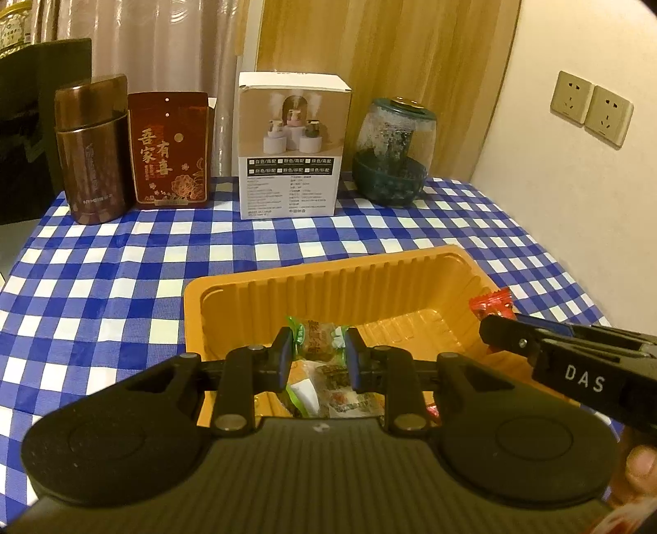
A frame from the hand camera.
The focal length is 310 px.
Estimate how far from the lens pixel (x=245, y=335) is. 25.4 centimeters
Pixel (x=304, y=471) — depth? 4.7 centimeters
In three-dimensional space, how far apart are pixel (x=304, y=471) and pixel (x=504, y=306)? 19.2 centimeters
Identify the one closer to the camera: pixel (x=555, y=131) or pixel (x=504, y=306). pixel (x=504, y=306)
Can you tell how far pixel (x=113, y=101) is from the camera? 28.6 centimeters
